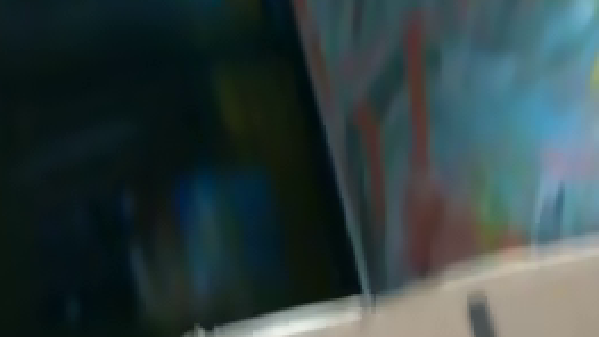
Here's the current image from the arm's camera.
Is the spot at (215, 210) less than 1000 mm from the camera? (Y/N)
N
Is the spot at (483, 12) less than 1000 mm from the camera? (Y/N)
N
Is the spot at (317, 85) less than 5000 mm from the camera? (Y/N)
Y
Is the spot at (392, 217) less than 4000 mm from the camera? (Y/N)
Y
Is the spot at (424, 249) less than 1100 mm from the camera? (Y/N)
N
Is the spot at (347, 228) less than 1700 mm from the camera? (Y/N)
N
